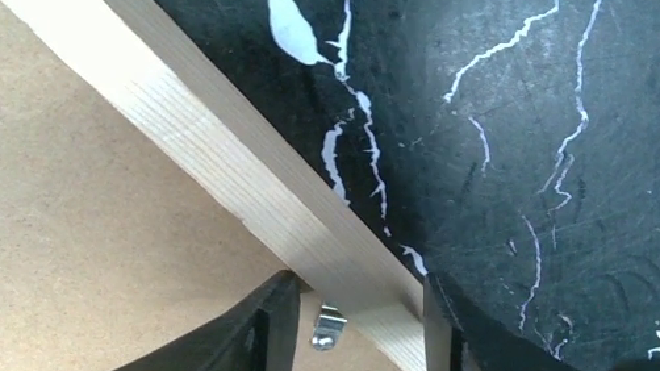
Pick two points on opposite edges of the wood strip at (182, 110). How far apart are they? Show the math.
Real size ≈ 2.0 cm
Endpoints: (154, 141), (218, 71)
Apparent size = sqrt((218 - 154)^2 + (141 - 71)^2) = 95 px
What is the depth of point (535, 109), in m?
0.142
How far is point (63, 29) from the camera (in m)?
0.107
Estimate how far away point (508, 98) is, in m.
0.140
